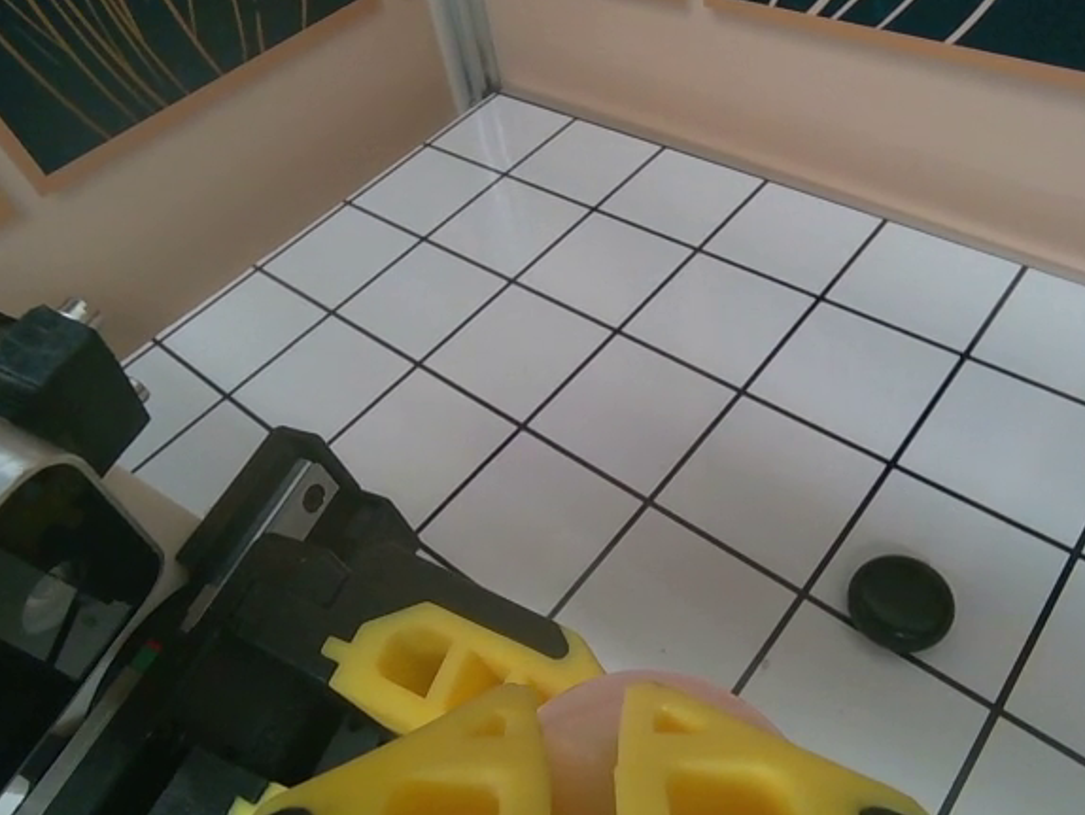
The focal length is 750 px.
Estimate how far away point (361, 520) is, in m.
0.163
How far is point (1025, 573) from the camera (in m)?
0.379
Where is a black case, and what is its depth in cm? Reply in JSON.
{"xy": [902, 600], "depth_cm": 36.0}
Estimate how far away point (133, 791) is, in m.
0.116
